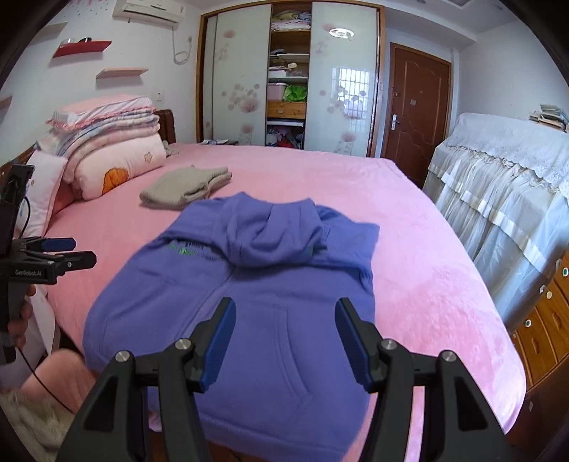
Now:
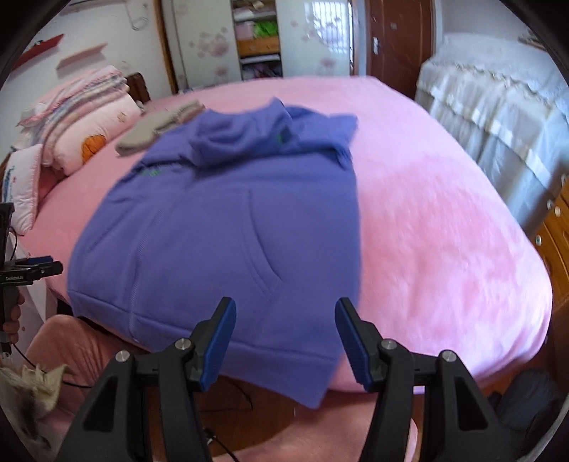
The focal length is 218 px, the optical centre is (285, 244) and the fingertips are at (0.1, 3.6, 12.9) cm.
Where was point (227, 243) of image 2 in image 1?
[267, 359]
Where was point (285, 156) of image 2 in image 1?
[315, 268]
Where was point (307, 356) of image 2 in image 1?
[326, 448]
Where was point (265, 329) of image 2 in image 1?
[295, 430]
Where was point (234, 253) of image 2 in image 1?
[274, 370]
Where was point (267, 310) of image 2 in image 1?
[298, 416]
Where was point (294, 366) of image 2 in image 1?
[315, 454]
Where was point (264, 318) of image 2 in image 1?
[296, 422]
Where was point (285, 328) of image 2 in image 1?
[311, 430]
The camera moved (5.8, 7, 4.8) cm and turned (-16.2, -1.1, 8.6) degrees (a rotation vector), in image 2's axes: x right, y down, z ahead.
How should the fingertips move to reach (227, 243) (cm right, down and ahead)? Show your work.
Match in image 1: (267, 359)
Lens distortion: noticeable, but triangulation still works here
Without the rotation = (267, 359) rotated by (16.2, 1.1, -8.6) degrees = (284, 290)
Shift in x = 284 - 227 = 57 px
Pixels from centre = 284 - 285 = -1 px
Depth = (focal length · move right - pixels from centre · move ahead) / shift = (218 · 5.8 - (-1) · 4.8) / 57 = (1264.4 - (-4.8)) / 57 = 1269.2 / 57 = 22.3 cm
Right of the camera = (x - centre x) · depth / focal length = (227 - 285) · 22.3 / 218 = -5.9 cm
Down from the camera = (y - centre y) · depth / focal length = (243 - 244) · 22.3 / 218 = -0.1 cm
From the fingertips = (right, down, depth) - fingertips = (-5.9, -0.1, 22.3) - (0.1, 3.6, 12.9) = (-6.0, -3.7, 9.4) cm
Between the fingers? no
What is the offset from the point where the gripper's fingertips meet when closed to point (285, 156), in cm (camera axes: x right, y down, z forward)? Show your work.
Match in image 1: (315, 268)
Lens distortion: too large to triangulate
Estimated depth ≈ 32.9 cm
Right of the camera ≈ 0.1 cm
Down from the camera ≈ -14.1 cm
From the fingertips = (right, down, depth) - fingertips = (0.1, -14.1, 32.9) - (0.1, 3.6, 12.9) = (0.0, -17.7, 20.0) cm
Between the fingers? no
